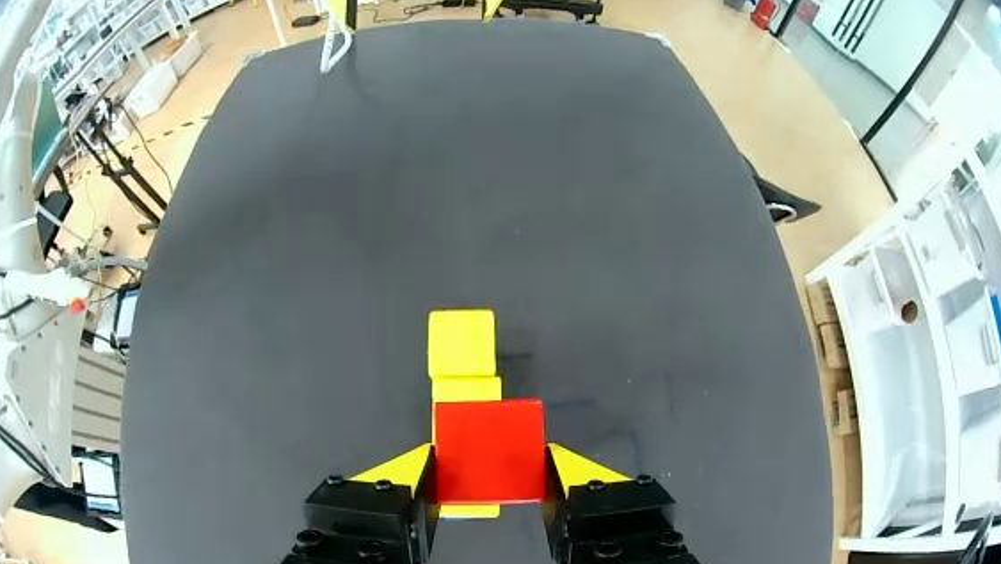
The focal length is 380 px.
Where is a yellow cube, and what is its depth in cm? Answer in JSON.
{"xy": [463, 335], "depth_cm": 16.9}
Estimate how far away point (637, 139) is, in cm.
34.8
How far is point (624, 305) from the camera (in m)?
0.28
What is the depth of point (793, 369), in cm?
26.2
